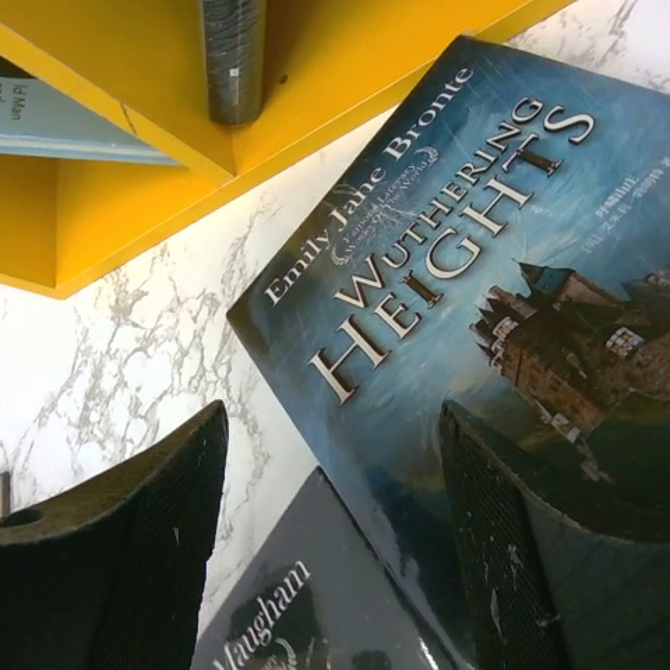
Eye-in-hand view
If the gripper heads right from where it is now, is it moving away from the dark castle-cover book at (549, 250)?
1) No
2) Yes
Answer: 1
Quick check: if the gripper pushes 20 millimeters straight ahead, do the fingertips go beyond the dark castle-cover book?
1) No
2) Yes
Answer: 1
